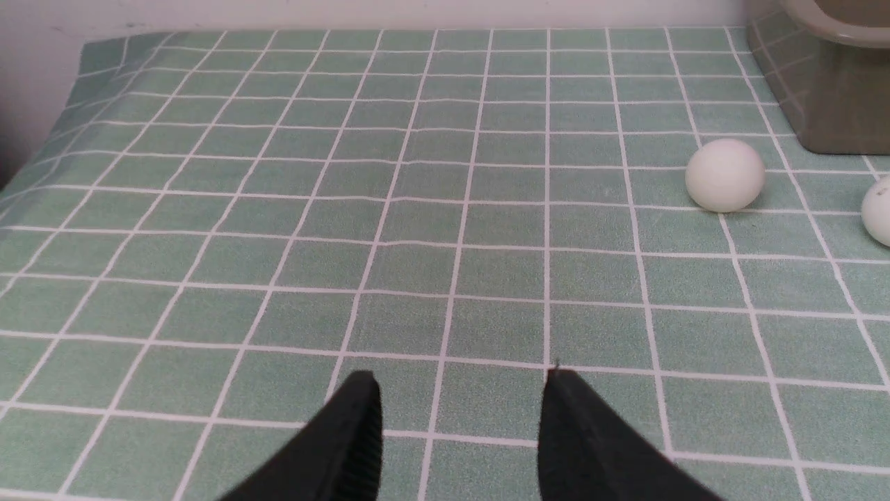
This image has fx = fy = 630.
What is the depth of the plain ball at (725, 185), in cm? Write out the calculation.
True size ≈ 4.0 cm
Edges: (725, 138), (725, 211)
Size in pixels = 211 - 138 = 73 px
Depth = focal length * true size / size in pixels = 630 * 4.0 / 73 = 34.5 cm
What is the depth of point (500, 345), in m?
0.30
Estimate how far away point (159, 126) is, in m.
0.46
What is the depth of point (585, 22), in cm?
54.5
